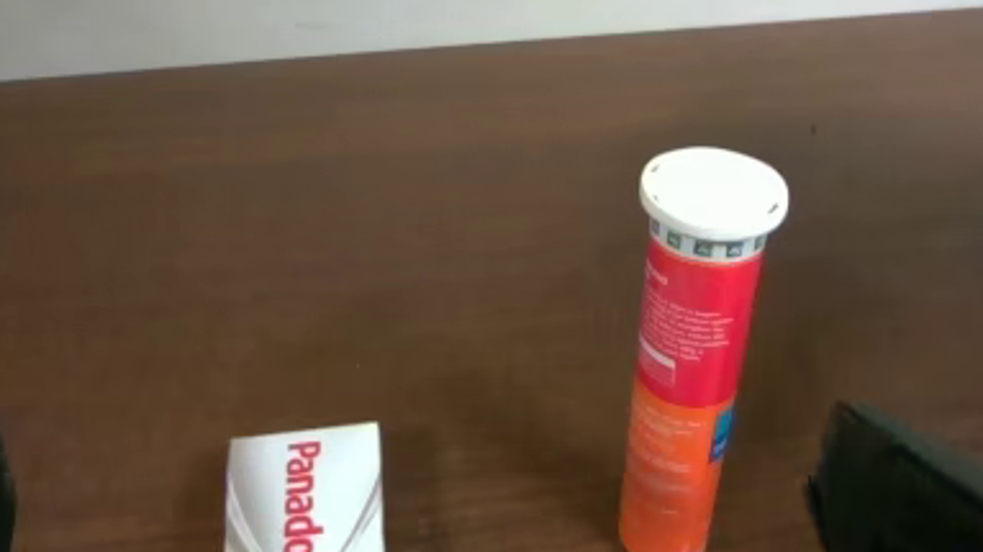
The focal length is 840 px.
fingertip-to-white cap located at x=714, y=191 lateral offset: Right 7.2cm.
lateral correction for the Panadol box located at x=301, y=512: Left.
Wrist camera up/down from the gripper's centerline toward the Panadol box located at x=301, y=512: Down.
